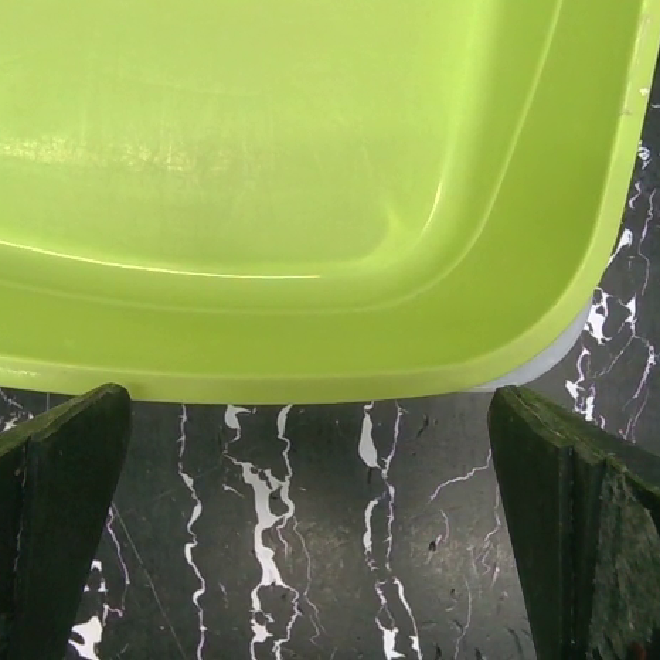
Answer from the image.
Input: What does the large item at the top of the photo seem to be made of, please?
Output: It seems to be made of smooth, slightly shiny plastic.
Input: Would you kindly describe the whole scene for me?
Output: A bright lime-green container with a rounded corner fills most of the upper part of the photo. It rests on a dark surface with jagged white veins, and a bit of something pale shows beneath its edge. Two dark gripper fingers reach in from the lower left and lower right.
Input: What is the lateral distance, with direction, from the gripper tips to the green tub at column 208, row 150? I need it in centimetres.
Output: 4.0 cm to the left
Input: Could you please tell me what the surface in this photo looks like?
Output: Black with white, marble-like veins
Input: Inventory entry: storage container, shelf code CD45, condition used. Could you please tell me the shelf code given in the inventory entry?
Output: CD45
